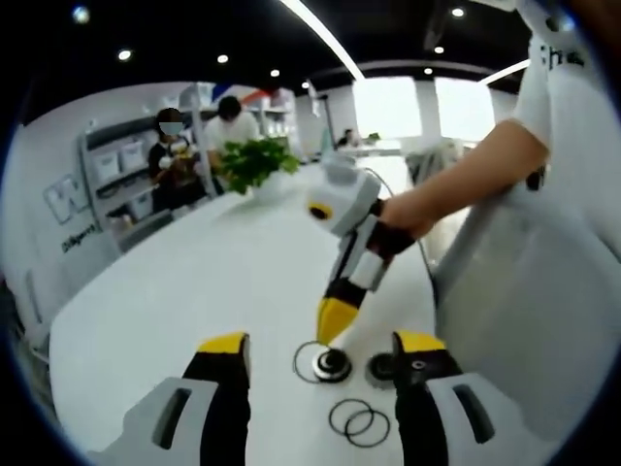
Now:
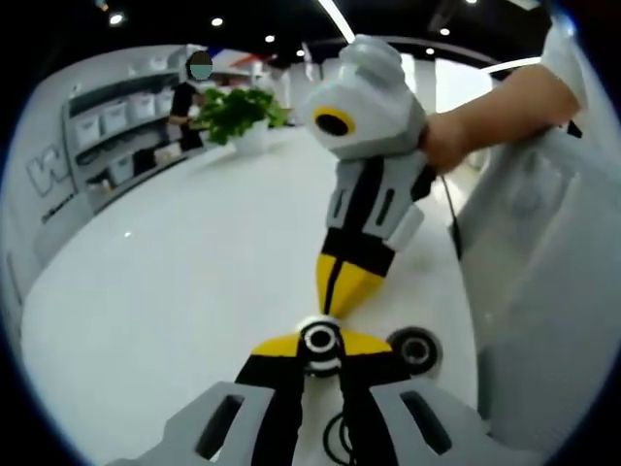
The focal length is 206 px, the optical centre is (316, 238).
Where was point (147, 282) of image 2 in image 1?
[200, 321]
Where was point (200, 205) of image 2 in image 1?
[233, 255]
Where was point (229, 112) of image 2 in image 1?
[247, 163]
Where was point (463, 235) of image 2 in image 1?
[442, 275]
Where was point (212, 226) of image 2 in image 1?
[248, 276]
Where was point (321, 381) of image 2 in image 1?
[332, 379]
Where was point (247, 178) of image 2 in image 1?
[270, 229]
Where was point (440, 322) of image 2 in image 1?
hidden
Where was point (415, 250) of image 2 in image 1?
[401, 292]
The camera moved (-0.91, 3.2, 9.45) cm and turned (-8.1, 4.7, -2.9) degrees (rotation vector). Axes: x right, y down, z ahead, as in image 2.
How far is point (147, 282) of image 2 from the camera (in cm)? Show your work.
In image 1: (200, 321)
Lens distortion: too large to triangulate
Depth by eye ≈ 19.2 cm
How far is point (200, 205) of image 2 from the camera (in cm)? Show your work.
In image 1: (233, 255)
Lens distortion: too large to triangulate
Depth by eye ≈ 36.6 cm
